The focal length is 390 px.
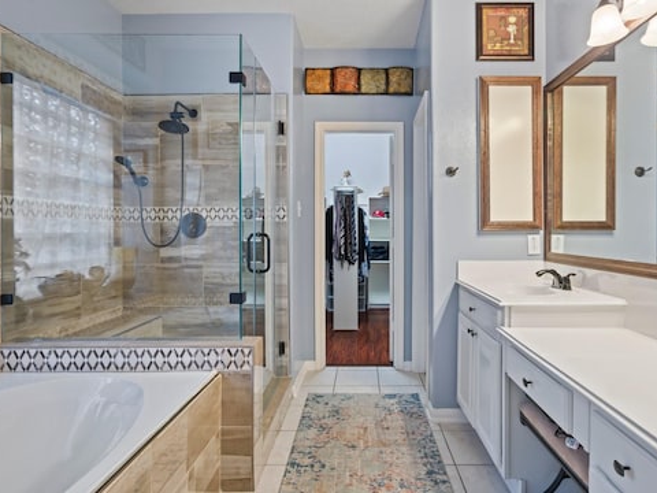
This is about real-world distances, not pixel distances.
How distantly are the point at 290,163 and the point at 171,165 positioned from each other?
83 cm

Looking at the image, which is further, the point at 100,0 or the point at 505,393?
the point at 100,0

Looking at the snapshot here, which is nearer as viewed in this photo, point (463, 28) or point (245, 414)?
point (245, 414)

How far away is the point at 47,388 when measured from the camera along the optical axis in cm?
166

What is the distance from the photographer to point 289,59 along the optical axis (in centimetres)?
296

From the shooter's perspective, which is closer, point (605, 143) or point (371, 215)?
point (605, 143)

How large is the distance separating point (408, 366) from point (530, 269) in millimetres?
1432

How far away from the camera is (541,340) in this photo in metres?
1.41

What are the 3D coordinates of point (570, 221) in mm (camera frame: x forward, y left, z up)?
(2114, -1367, 143)

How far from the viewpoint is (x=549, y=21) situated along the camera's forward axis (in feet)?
7.57

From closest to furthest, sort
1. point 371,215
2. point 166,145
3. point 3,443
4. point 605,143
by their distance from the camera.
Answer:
1. point 3,443
2. point 605,143
3. point 166,145
4. point 371,215

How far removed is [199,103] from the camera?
8.73ft

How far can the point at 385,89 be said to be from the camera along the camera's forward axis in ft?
10.8

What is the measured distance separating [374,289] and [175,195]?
407cm

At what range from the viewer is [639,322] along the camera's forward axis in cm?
147

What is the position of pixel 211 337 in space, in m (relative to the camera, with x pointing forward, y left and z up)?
(1.98, 0.56, -0.44)

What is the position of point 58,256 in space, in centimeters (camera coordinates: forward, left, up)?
(235, 150, -6)

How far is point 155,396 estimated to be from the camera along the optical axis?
1.54m

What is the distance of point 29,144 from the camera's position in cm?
213

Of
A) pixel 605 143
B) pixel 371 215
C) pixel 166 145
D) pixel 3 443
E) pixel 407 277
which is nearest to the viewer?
pixel 3 443

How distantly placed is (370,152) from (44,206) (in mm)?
4792

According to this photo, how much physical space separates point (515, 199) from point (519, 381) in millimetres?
1296

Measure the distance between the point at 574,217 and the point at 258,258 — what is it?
6.16 feet
